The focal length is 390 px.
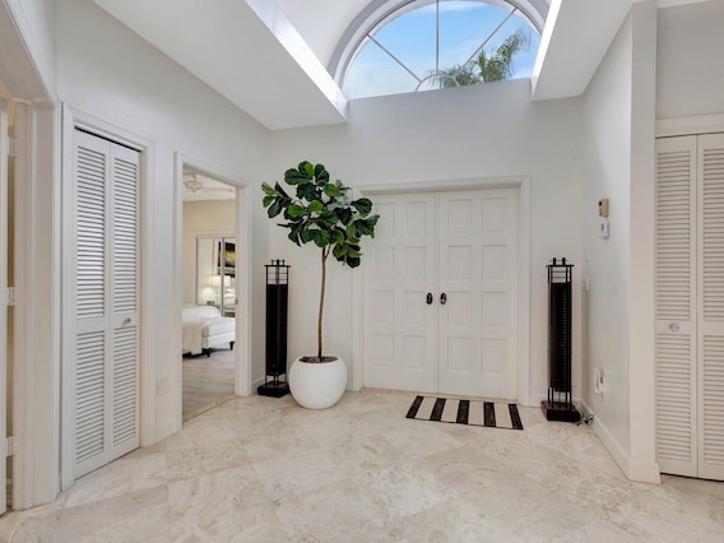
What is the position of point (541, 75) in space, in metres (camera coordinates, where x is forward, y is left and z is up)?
(3.08, -1.43, 1.56)

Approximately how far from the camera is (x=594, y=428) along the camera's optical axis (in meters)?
2.90

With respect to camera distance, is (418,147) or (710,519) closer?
(710,519)

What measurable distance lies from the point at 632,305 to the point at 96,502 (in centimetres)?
318

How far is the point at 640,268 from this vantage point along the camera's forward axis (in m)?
2.28

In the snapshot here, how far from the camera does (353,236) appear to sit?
11.9 ft

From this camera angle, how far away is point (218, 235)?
779 centimetres

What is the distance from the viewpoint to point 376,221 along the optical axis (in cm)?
371

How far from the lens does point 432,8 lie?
3.99m

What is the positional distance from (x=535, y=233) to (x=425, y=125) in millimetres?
1464

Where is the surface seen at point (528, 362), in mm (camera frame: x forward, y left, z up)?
(3462, -1490, -813)

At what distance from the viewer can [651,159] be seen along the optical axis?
2270mm

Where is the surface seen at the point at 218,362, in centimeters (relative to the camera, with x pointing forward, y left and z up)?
(548, 195, -125)

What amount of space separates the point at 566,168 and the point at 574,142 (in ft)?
0.79

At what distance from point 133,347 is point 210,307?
164 inches

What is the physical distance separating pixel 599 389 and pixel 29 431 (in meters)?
3.51

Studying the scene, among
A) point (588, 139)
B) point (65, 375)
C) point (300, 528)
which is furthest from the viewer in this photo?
point (588, 139)

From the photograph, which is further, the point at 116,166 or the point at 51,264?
the point at 116,166

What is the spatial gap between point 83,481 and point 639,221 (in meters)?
3.58

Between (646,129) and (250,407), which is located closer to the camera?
(646,129)

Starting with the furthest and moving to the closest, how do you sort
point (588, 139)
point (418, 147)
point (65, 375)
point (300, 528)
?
point (418, 147), point (588, 139), point (65, 375), point (300, 528)

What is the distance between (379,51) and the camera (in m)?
4.19

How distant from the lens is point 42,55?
1.95m
